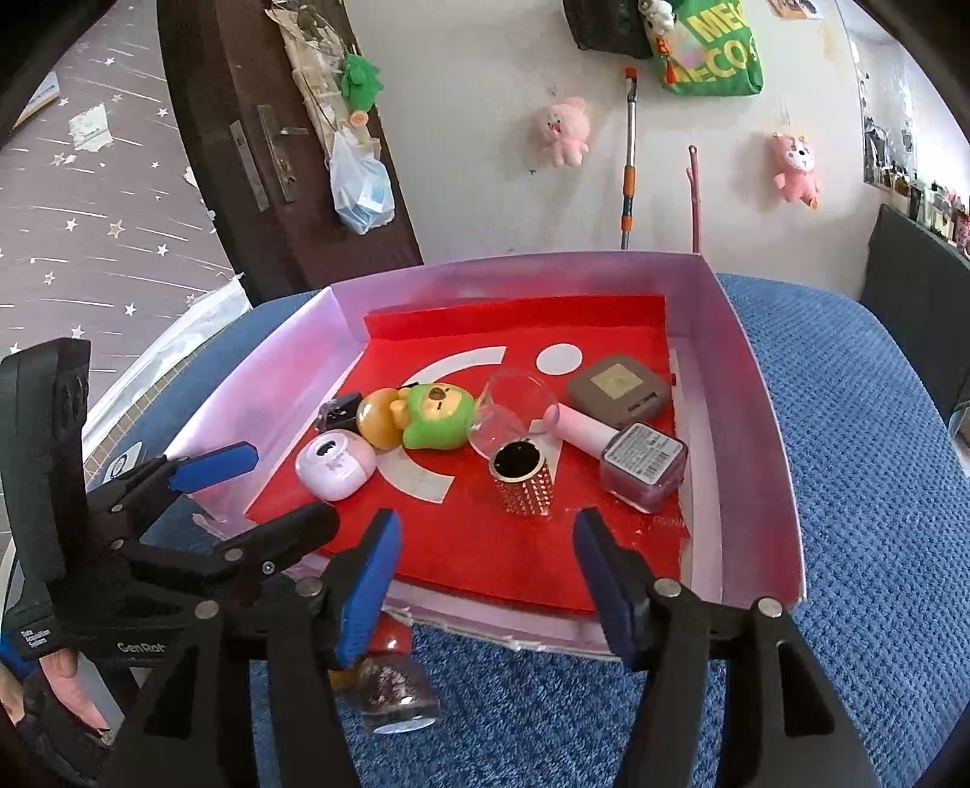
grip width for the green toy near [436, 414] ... 5 centimeters
